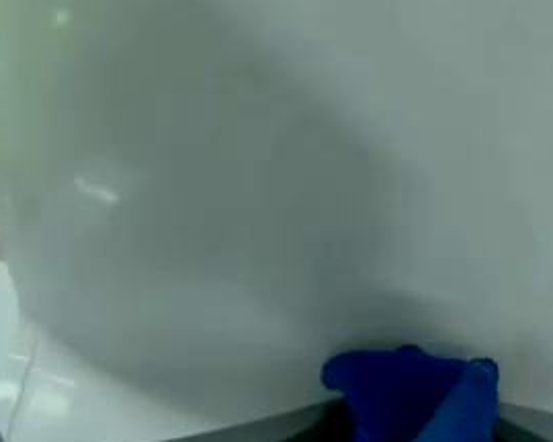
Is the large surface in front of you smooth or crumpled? It looks smooth, with a few shiny reflections on it.
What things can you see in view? A fuzzy blue cloth-like item and a smooth, pale, shiny surface.
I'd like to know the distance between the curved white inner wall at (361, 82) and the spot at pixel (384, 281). 6.0 cm
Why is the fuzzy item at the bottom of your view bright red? It isn't red; the fuzzy item at the bottom is blue.
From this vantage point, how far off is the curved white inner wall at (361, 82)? 8.6 cm
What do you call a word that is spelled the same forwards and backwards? A word that reads the same in both directions is called a palindrome.
